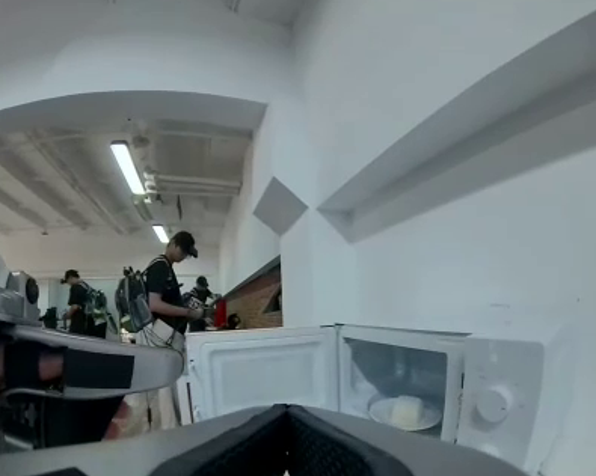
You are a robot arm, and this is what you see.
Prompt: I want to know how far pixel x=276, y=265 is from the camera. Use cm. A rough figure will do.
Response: Roughly 190 centimetres.

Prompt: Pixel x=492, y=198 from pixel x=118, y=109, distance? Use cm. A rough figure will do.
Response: Roughly 170 centimetres.

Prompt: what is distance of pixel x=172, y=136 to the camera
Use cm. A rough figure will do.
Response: Roughly 260 centimetres.

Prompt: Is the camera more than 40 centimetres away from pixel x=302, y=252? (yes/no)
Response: Yes.

